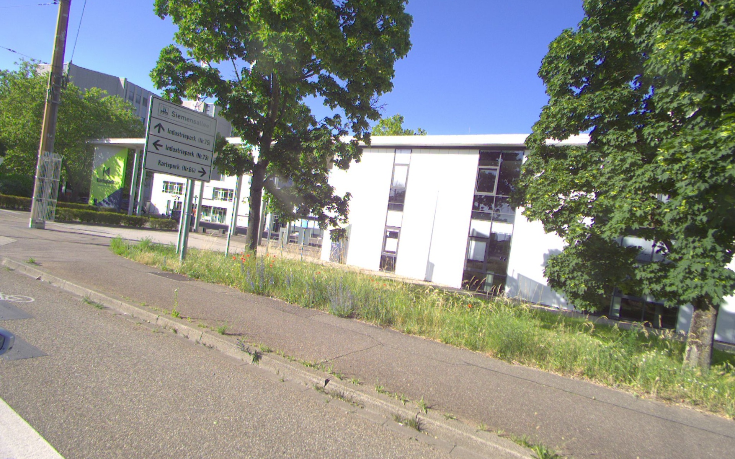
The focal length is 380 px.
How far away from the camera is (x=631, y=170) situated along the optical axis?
8186 millimetres

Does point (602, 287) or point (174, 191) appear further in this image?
point (174, 191)

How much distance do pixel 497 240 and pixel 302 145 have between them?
19.0m

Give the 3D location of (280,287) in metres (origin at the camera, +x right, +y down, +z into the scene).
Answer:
(-1.87, 0.97, 7.95)

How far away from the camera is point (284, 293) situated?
7.88 metres

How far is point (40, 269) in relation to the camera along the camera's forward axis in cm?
787

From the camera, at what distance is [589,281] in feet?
26.4

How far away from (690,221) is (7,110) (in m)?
61.6

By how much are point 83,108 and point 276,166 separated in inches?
1757

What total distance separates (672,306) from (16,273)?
528 inches

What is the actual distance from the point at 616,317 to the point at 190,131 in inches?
747

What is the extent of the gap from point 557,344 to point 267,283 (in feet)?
28.7

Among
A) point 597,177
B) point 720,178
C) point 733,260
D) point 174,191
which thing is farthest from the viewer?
point 174,191

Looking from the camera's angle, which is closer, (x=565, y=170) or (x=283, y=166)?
(x=565, y=170)

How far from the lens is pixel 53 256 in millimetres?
9923

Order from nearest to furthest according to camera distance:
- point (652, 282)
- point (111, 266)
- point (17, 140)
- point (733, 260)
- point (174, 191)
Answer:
point (733, 260), point (652, 282), point (111, 266), point (17, 140), point (174, 191)

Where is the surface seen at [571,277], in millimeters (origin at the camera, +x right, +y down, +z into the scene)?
(4338, 772, 8096)

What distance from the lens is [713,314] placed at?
23.3ft

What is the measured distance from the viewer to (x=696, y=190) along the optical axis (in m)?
5.11

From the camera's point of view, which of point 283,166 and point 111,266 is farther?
point 283,166

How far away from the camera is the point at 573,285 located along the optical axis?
8040 mm

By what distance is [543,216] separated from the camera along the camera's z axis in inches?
323

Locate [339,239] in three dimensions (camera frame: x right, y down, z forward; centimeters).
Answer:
(-110, -2, 1392)
